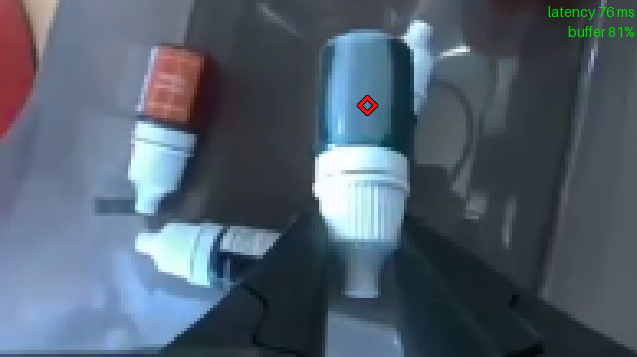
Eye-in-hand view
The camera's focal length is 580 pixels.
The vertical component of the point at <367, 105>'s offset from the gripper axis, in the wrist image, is 27 mm up.
